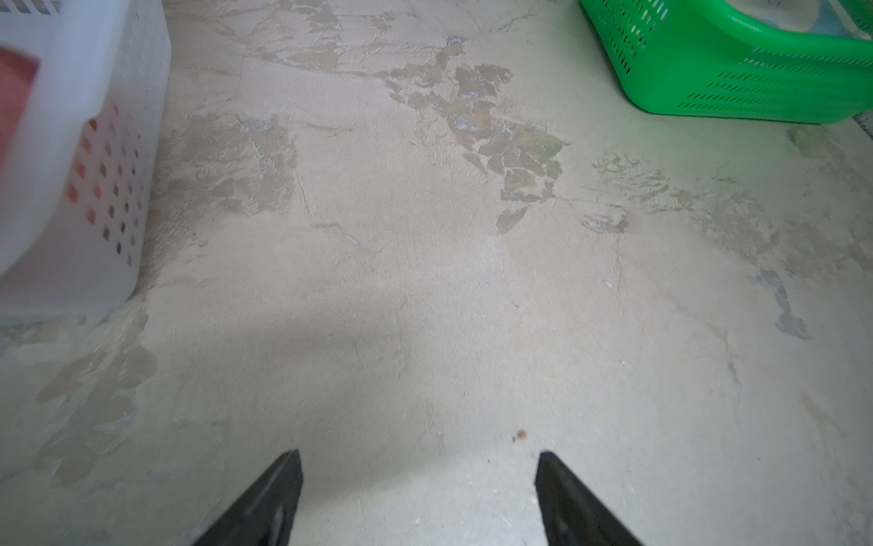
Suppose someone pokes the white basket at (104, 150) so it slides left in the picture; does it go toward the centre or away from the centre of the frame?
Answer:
away from the centre
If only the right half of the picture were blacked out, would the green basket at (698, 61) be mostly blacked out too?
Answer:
yes
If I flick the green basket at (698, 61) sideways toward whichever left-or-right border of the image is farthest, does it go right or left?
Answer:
left
